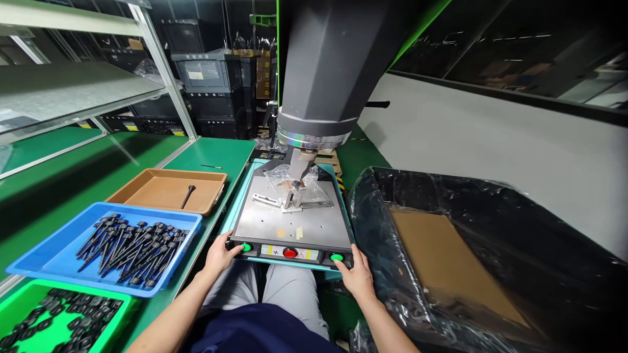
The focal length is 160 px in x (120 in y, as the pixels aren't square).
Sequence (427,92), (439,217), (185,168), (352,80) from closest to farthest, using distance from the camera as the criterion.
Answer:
1. (352,80)
2. (185,168)
3. (439,217)
4. (427,92)

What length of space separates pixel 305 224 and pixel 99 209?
2.316 ft

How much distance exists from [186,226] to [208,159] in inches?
20.17

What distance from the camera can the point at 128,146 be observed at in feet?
2.561

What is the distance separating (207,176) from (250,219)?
11.56 inches

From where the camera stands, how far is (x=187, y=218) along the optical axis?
1.479 ft

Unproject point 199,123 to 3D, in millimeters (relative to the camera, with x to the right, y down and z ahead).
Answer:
(-1028, -652, 1230)

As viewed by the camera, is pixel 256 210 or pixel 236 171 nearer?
pixel 256 210

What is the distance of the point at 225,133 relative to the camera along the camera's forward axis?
1.377 metres

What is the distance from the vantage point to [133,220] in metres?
0.388

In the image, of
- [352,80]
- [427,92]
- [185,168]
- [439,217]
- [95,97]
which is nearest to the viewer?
[352,80]

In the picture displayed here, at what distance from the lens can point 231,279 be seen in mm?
515

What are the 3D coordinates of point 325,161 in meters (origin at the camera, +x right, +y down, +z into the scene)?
(0.107, -0.223, 1.849)

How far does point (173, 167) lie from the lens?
64.2cm

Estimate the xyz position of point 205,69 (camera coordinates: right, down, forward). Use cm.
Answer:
(-73.7, -99.8, 93.3)

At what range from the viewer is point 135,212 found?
1.338 feet

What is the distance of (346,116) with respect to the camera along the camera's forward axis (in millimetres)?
269

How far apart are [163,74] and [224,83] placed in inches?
22.17

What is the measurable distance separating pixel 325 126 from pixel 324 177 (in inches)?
21.53

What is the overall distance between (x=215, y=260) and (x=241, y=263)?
28.0cm

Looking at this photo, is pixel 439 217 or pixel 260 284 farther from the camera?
pixel 439 217

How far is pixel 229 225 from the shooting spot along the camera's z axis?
56.2 cm

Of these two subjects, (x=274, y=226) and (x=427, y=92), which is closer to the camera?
(x=274, y=226)
